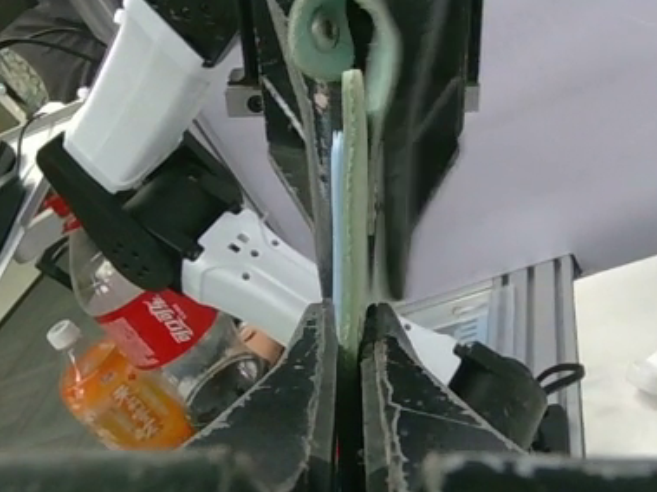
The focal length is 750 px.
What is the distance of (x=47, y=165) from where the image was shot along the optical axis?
49.1 centimetres

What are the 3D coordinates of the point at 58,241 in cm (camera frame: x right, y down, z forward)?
(-24.4, -0.4, 68.9)

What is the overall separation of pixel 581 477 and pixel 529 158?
73.5 cm

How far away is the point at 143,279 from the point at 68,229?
206 millimetres

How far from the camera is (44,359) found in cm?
368.2

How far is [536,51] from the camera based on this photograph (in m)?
0.670

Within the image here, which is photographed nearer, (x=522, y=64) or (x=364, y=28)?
(x=364, y=28)

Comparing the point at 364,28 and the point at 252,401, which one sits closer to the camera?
the point at 252,401

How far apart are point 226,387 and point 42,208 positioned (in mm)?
281

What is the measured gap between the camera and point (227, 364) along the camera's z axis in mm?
828

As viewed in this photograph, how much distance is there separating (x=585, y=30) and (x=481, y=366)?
0.337 m

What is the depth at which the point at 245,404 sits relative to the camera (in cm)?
9.4

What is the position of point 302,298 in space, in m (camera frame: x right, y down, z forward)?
(-0.017, 0.035, 0.503)

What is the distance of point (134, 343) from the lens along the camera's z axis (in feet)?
2.391

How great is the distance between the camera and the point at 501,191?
0.765m

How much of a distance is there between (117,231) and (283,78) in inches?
12.36

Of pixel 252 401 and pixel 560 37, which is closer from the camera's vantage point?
pixel 252 401

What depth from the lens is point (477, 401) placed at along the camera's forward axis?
48.3cm

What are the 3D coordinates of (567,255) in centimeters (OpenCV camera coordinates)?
(25.5, 1.0, 78.8)

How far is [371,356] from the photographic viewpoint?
0.113 m

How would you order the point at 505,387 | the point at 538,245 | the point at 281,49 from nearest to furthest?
the point at 281,49 → the point at 505,387 → the point at 538,245

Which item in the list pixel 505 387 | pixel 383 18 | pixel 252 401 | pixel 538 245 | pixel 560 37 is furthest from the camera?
pixel 538 245

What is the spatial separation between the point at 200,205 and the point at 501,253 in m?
0.409
